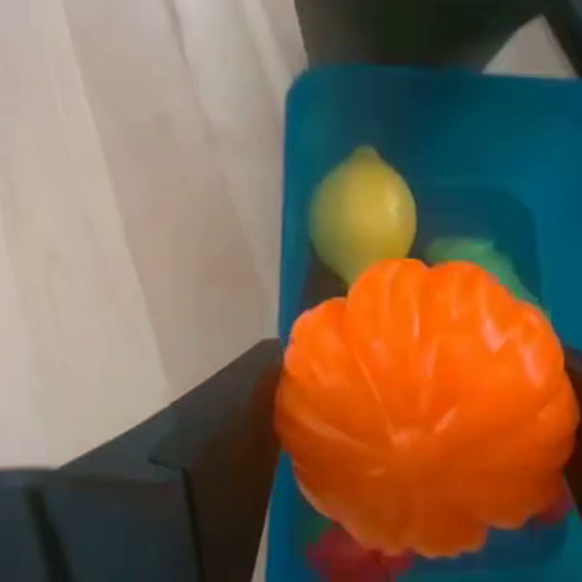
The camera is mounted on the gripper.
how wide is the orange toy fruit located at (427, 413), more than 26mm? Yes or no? yes
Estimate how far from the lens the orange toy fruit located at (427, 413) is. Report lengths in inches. 3.0in.
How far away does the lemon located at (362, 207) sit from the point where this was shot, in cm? Depth: 19.8cm.
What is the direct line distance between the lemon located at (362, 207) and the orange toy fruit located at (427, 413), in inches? Best guess: 5.2in.
